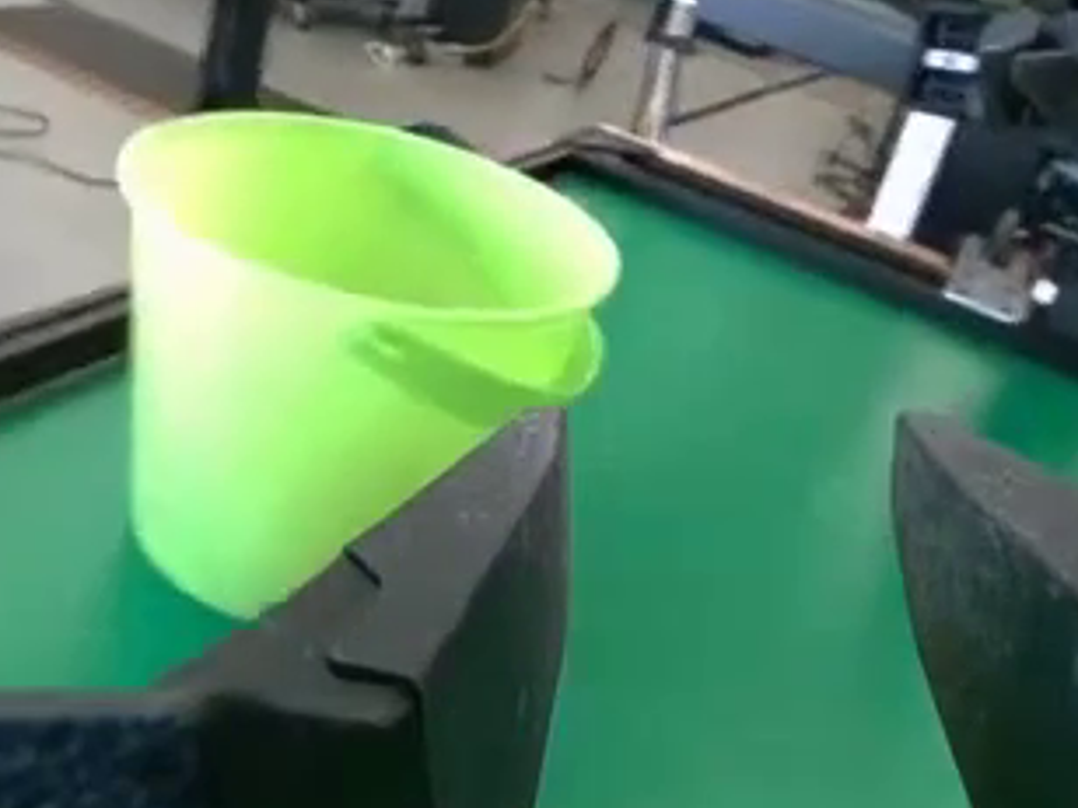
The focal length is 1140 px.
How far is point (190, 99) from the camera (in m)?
3.381
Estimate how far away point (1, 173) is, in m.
2.567
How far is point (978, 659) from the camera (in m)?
0.087
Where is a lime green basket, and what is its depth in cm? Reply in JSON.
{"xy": [292, 211], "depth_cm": 39.5}
